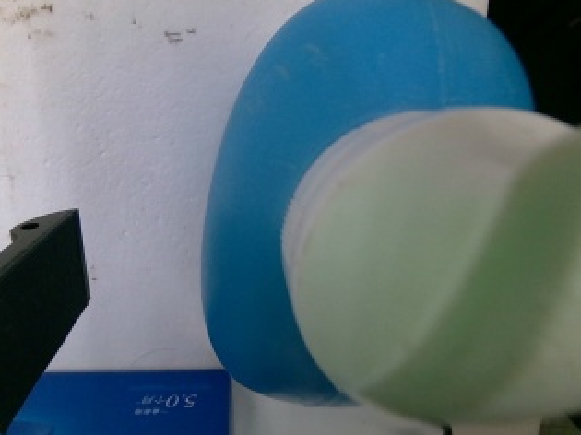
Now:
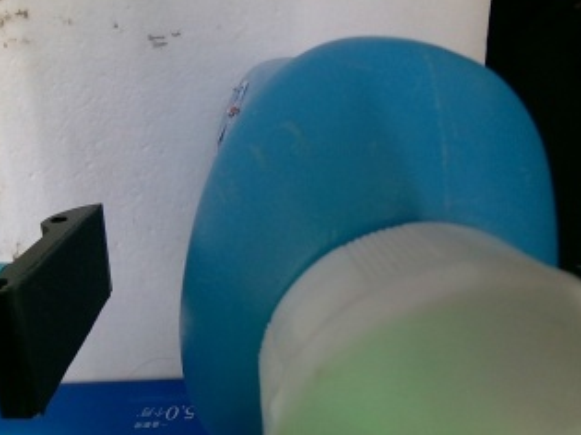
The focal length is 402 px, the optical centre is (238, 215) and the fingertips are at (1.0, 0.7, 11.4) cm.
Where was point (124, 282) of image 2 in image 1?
[129, 271]
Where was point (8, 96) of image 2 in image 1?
[29, 85]
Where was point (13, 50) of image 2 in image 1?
[37, 42]
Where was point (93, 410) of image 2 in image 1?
[91, 397]
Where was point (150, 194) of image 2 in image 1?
[159, 184]
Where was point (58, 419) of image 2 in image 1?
[53, 405]
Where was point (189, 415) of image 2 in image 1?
[189, 404]
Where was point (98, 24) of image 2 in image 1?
[118, 20]
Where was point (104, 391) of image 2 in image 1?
[103, 380]
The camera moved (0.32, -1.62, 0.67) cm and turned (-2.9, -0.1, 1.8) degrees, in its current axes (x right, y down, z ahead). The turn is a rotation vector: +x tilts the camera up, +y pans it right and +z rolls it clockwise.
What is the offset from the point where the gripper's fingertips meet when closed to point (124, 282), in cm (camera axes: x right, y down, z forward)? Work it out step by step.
In image 1: (129, 271)
Lens distortion: small
Corrected for the turn = (129, 271) rotated by (2.9, 0.1, -1.8) degrees = (132, 254)
Parallax in y = 254 - 282 = -28 px
Pixels from centre = 254 - 215 = 39 px
Depth = (focal length * move down - pixels from centre * move ahead) / parallax = (402 * (-1.62) - 39 * 0.67) / (-28) = (-651.24 - 26.13) / (-28) = -677.37 / (-28) = 24.2 cm
Right of the camera = (x - centre x) * depth / focal length = (124 - 238) * 24.2 / 402 = -6.9 cm
Down from the camera = (y - centre y) * depth / focal length = (282 - 215) * 24.2 / 402 = 4.0 cm
From the fingertips = (right, down, depth) - fingertips = (-6.9, 4.0, 24.2) - (1.0, 0.7, 11.4) = (-7.9, 3.3, 12.8) cm
Between the fingers? no
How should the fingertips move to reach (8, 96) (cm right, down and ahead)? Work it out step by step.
In image 1: (29, 85)
Lens distortion: small
Corrected for the turn = (29, 85) rotated by (2.9, 0.1, -1.8) degrees = (22, 69)
Parallax in y = 69 - 96 = -27 px
Pixels from centre = 69 - 215 = -146 px
Depth = (focal length * move down - pixels from centre * move ahead) / parallax = (402 * (-1.62) - (-146) * 0.67) / (-27) = (-651.24 - (-97.82)) / (-27) = -553.42 / (-27) = 20.5 cm
Right of the camera: about -11.9 cm
Down from the camera: about -6.1 cm
From the fingertips = (right, down, depth) - fingertips = (-11.9, -6.1, 20.5) - (1.0, 0.7, 11.4) = (-12.9, -6.8, 9.1) cm
Between the fingers? no
